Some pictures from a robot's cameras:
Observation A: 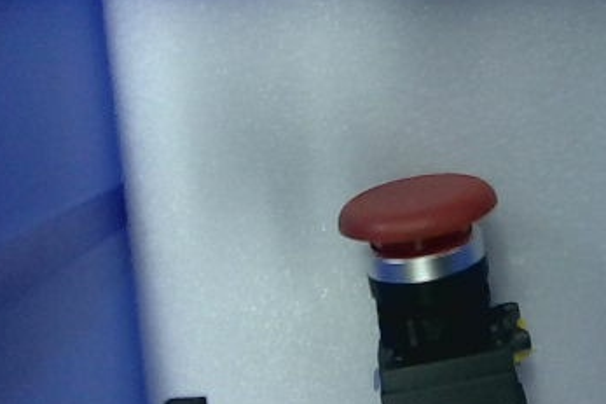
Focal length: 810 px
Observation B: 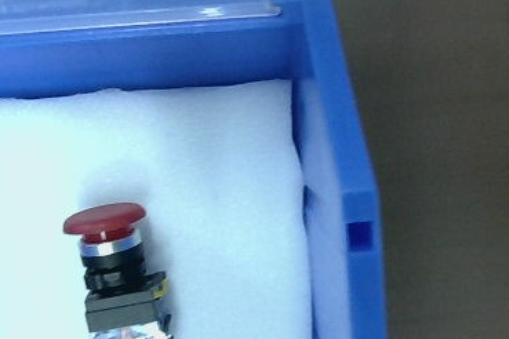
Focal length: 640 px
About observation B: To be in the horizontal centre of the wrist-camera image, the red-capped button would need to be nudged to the right.
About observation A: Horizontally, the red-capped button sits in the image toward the right.
